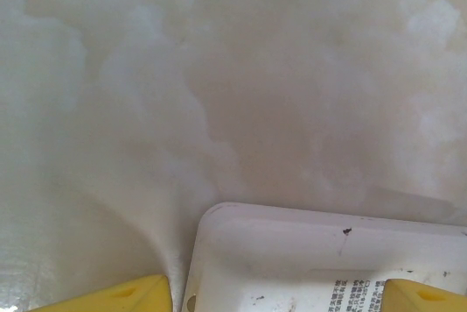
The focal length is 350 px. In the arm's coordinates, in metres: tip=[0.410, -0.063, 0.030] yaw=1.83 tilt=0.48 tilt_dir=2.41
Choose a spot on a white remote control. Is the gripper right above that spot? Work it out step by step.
White remote control: pixel (289, 263)
Spot straight below the gripper: (277, 294)
Error right in the picture ≈ 0.003 m
Error up in the picture ≈ 0.011 m
Picture right, in the arm's axes = (cos(yaw), sin(yaw)) = (cos(1.83), sin(1.83)) = (-0.256, 0.967)
Picture up, in the arm's axes = (-sin(yaw), cos(yaw)) = (-0.967, -0.256)
Move = error right × picture right + error up × picture up = 0.003 × (-0.256, 0.967) + 0.011 × (-0.967, -0.256) = (-0.011, 0.000) m
New position = tip + move = (0.410, -0.063) + (-0.011, 0.000) = (0.399, -0.063) m
Distance to move = √((-0.011)² + 0.000²) = 0.011 m
Lined up (within 0.02 m)? 0.011 < 0.02, so yes
